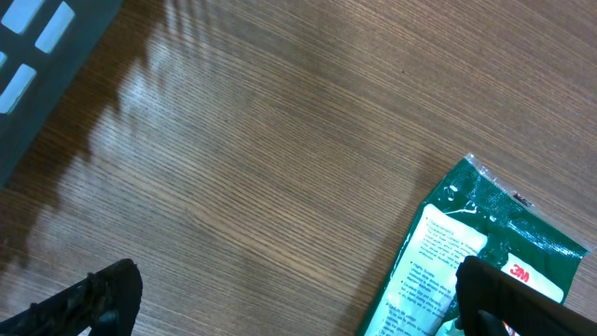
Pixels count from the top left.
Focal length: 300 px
| the green packet lateral side | right |
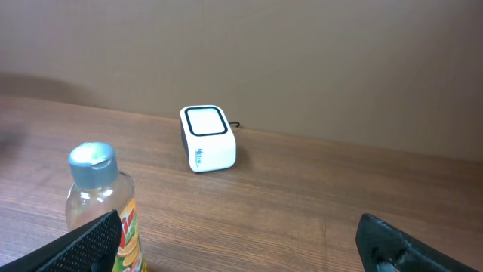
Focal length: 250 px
| the bottle lateral side | left |
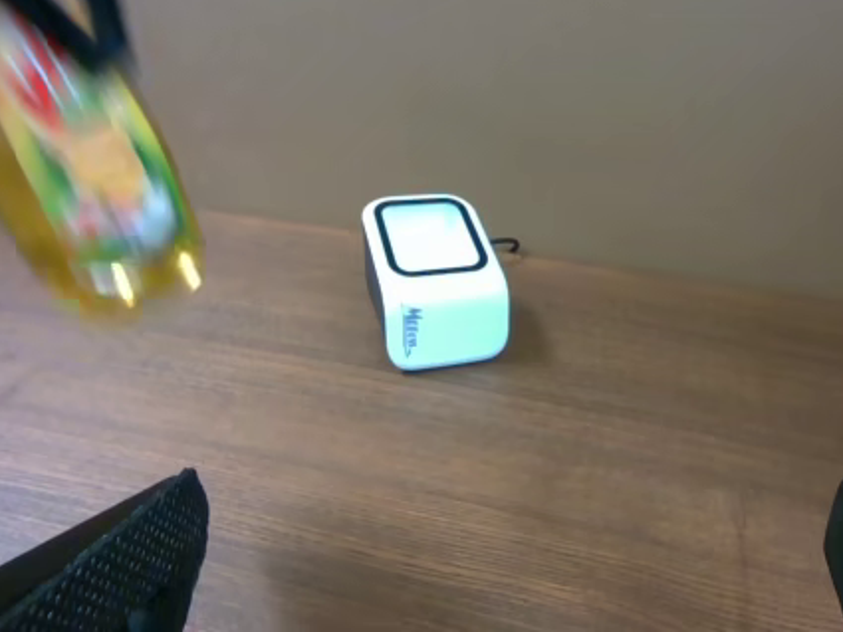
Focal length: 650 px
| the bottle lateral side | left |
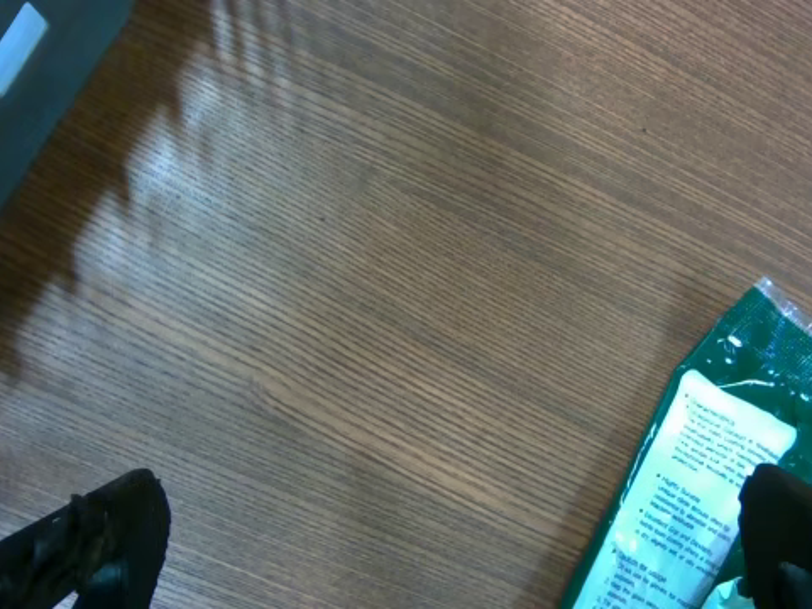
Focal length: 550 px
| the green packet lateral side | right |
